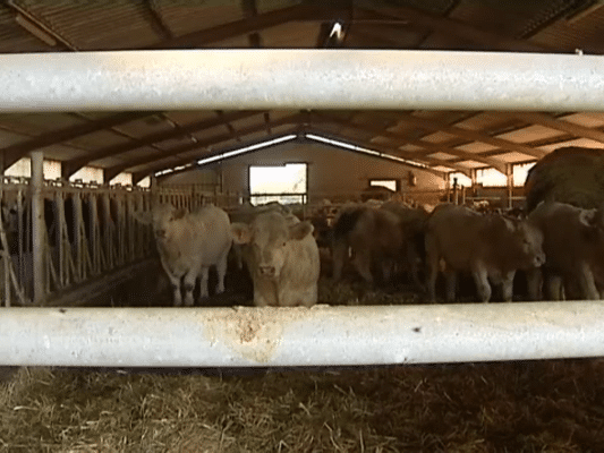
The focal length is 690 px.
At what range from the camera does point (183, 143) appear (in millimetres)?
25258

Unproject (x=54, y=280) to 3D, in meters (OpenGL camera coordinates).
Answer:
(-3.11, -0.68, -8.75)

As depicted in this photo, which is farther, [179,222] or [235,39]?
[235,39]

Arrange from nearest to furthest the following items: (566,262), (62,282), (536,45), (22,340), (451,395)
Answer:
(22,340) → (451,395) → (566,262) → (62,282) → (536,45)

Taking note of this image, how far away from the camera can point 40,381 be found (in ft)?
13.2

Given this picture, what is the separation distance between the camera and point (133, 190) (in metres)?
15.0

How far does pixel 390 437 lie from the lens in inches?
106

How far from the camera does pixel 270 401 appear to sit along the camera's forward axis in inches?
139

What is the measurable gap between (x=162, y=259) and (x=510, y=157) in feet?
59.8

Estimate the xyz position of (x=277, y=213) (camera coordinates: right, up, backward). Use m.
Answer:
(-0.22, 0.11, -6.10)

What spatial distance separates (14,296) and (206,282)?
314 centimetres

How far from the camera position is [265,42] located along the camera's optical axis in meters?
13.8

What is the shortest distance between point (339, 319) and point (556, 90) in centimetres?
54

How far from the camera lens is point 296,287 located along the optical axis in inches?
250

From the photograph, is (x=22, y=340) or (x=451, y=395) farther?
(x=451, y=395)

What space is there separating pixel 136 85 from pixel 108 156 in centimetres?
2107

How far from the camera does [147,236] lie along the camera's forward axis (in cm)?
1578

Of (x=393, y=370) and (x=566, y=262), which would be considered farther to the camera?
(x=566, y=262)

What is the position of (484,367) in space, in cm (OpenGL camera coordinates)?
(117, -91, -443)

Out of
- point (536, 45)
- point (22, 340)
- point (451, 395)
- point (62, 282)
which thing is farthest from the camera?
point (536, 45)

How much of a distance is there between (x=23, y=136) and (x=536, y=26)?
11149 millimetres

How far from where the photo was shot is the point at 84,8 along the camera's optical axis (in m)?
8.93

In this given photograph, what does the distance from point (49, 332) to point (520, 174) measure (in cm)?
2602
